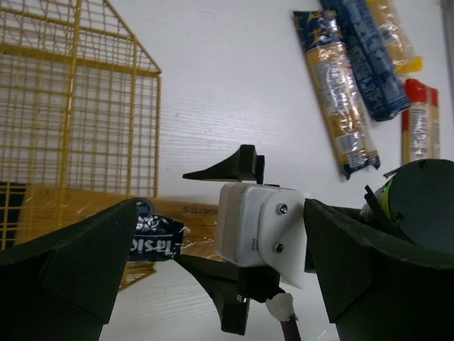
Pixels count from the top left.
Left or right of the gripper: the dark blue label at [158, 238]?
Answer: left
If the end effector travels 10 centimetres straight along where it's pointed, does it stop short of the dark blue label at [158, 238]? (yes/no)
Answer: no
